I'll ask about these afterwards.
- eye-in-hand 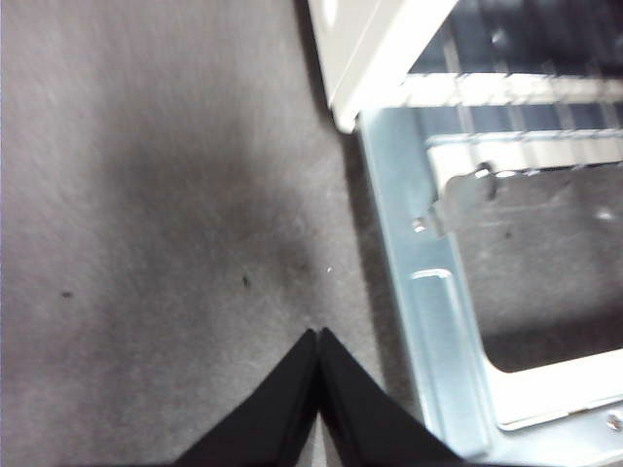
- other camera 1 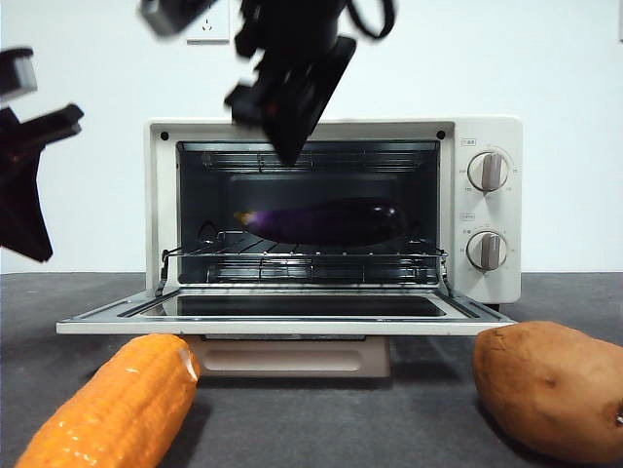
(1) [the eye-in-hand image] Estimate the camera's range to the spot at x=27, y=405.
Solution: ~173 mm
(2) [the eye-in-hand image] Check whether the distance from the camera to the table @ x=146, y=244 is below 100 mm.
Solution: No
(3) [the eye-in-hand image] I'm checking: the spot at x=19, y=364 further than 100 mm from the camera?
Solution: Yes
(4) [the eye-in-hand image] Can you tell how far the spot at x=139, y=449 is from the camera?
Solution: ~178 mm
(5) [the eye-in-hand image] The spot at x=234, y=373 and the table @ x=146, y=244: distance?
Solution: ~70 mm
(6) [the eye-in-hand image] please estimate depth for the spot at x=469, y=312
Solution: ~185 mm
